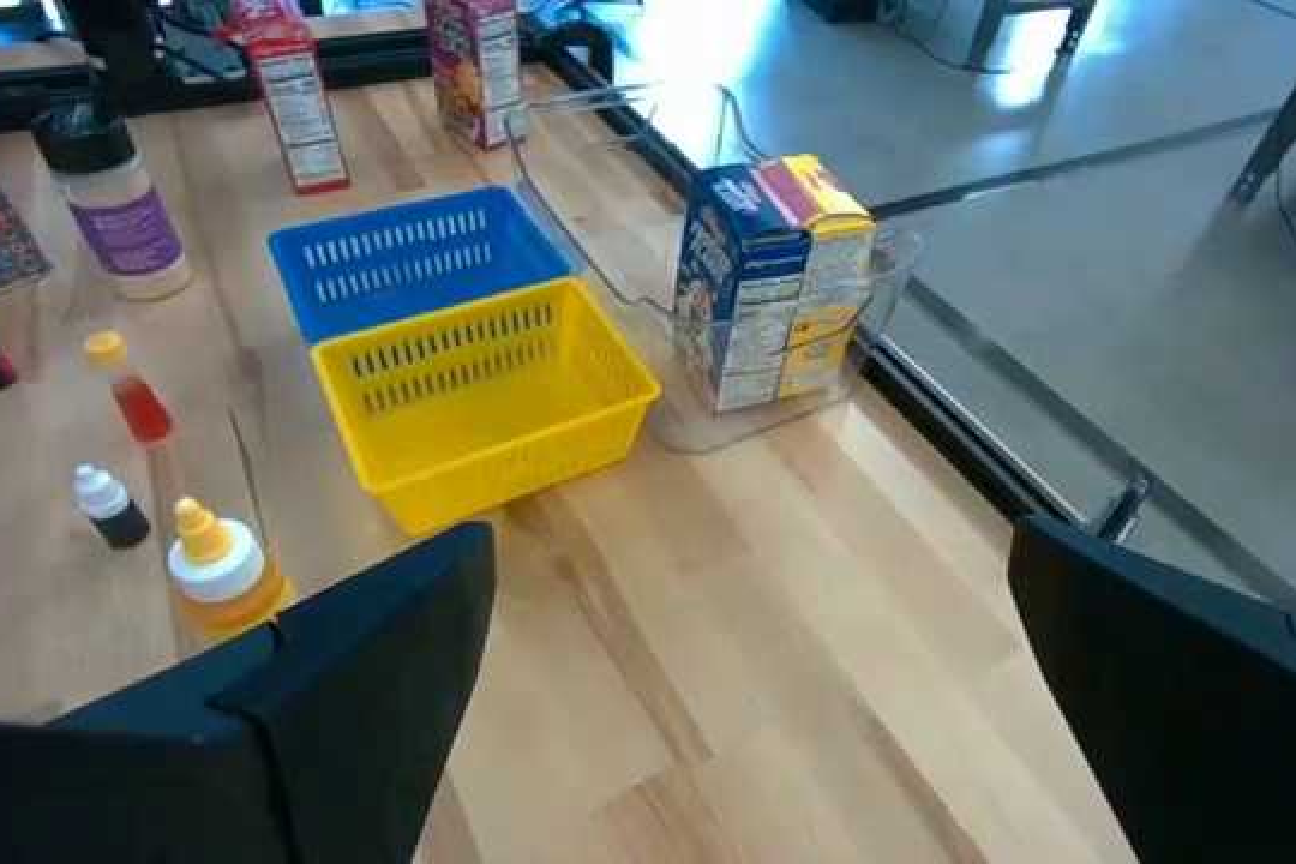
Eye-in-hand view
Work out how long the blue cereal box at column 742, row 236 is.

At its longest, the blue cereal box at column 742, row 236 measures roughly 13.4 cm.

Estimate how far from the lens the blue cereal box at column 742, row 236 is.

The blue cereal box at column 742, row 236 sits 38.7 cm from the camera.

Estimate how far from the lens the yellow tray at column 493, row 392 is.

Along the camera's viewing axis, the yellow tray at column 493, row 392 is 46.8 cm out.

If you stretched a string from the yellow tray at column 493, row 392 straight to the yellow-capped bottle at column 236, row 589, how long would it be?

The yellow tray at column 493, row 392 and the yellow-capped bottle at column 236, row 589 are 21.3 cm apart.

